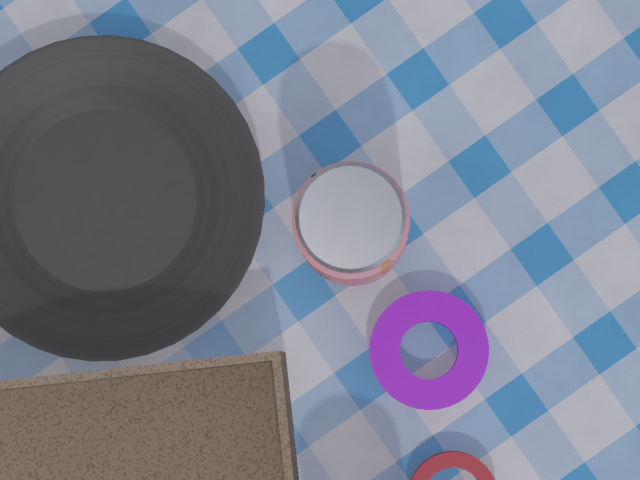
Pixel (380, 82) — depth? Measure in metres. No need to be exact. Just the number.
Answer:
1.3
I need to know if the plate at (120, 198) is closer than 1 metre to the camera. Write 1 for yes and 0 for no.
Answer:
0
At what distance from the camera does the jar at (351, 222) appear? Measure in metres. No need to be exact. Just the number.
Answer:
1.2
How far from the camera would you say pixel (349, 19) is? Measure in metres. No need to be exact. Just the number.
Answer:
1.3
I'd like the distance from the camera to pixel (495, 44). Measure in metres. No need to be exact. Just the number.
Answer:
1.3
Depth to pixel (91, 315), please. Measure in metres. No need to be exact. Just the number.
Answer:
1.3
